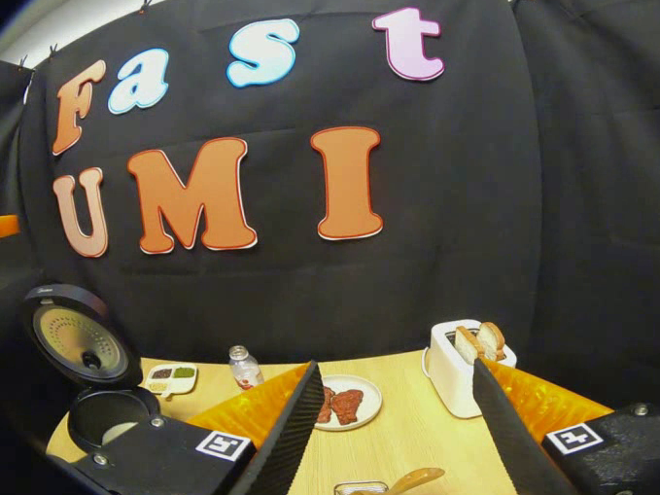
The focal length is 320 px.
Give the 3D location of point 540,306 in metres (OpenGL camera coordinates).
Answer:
(0.635, -0.223, -0.782)

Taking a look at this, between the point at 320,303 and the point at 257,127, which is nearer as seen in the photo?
the point at 257,127

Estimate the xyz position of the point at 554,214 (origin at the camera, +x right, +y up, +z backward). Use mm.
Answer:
(626, 99, -704)

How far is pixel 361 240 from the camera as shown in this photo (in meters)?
0.807

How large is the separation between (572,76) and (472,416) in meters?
1.001

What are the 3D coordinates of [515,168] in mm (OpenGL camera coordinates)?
(524, 255, -746)

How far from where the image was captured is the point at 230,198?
770 mm

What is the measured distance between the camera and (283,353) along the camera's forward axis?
89.7 cm

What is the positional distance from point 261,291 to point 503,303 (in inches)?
28.91

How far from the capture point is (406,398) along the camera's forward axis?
2.059ft

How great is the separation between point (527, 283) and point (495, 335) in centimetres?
47.2

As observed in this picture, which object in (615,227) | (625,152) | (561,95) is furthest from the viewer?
(561,95)

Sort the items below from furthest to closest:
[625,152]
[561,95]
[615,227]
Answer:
[561,95] → [615,227] → [625,152]

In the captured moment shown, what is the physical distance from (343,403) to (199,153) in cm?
77.2

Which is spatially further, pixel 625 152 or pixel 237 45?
pixel 237 45

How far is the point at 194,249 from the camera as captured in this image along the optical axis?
810mm

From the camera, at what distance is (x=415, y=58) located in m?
0.669

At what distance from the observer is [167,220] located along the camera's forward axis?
78.4 cm

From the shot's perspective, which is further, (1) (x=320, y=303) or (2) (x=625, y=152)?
(1) (x=320, y=303)

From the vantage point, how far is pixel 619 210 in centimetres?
49.0

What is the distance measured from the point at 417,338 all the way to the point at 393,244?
1.154ft

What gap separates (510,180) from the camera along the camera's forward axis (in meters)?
0.756

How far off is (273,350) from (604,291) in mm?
948
